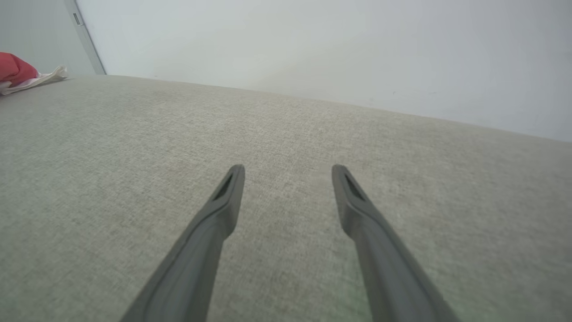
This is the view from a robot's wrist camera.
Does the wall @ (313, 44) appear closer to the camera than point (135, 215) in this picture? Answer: No
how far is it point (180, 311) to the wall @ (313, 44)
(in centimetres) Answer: Around 47.0 cm.
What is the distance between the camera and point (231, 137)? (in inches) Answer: 7.2 in or so.
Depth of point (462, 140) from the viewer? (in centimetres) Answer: I'd say 18.8 cm.
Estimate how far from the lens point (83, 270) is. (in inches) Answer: Approximately 3.6 in.
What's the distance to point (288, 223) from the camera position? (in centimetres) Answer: I'd say 11.2 cm.
